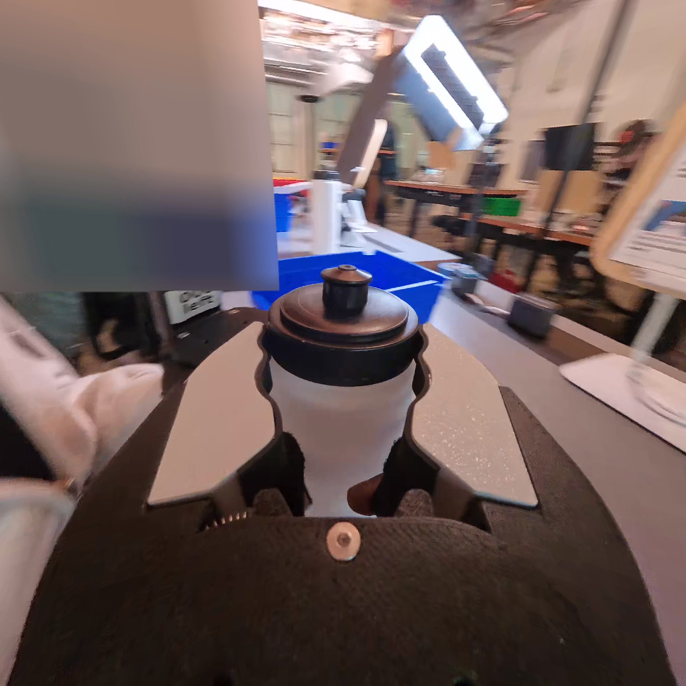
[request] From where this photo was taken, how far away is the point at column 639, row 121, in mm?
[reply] Approximately 2149 millimeters.
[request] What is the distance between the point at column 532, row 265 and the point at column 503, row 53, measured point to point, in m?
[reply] roughly 5.187 meters
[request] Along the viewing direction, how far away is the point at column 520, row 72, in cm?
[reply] It's roughly 440.9 centimeters from the lens.
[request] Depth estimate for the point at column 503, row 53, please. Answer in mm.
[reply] The camera is 4402 millimeters from the point at column 503, row 53.
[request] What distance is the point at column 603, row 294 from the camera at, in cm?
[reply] 205.5 centimeters.
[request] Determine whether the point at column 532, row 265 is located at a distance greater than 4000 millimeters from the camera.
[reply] Nope
